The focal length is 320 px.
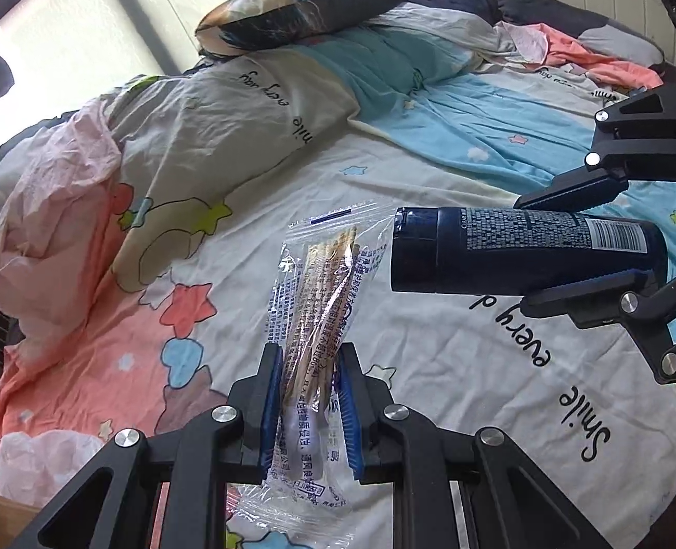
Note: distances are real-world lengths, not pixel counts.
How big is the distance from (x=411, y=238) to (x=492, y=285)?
3.7 centimetres

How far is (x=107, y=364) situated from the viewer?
0.33 metres

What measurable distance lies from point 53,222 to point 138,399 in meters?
0.29

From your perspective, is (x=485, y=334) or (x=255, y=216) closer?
(x=485, y=334)

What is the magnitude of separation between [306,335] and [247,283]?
0.824ft

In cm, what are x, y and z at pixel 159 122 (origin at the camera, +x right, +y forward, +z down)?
(-26.8, 39.5, -23.6)

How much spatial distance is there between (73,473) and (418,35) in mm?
906

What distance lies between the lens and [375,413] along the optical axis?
3.20 inches

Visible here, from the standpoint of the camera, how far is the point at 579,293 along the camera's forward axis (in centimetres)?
9.3

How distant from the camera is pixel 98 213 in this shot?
14.55 inches

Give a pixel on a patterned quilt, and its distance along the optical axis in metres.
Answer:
[424,176], 0.364 metres

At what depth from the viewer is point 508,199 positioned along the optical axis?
11.88 inches

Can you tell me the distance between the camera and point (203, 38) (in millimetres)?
383

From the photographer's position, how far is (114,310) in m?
0.38

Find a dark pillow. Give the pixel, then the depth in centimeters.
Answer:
(299, 10), 40.8 centimeters

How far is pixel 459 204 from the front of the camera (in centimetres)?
32.8

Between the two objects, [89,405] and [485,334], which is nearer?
[485,334]

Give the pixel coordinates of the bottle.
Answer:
(522, 257)

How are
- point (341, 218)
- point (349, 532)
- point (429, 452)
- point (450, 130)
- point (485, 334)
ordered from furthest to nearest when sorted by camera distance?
1. point (450, 130)
2. point (485, 334)
3. point (349, 532)
4. point (341, 218)
5. point (429, 452)

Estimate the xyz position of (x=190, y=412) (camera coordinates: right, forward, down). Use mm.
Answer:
(-143, 270, 138)
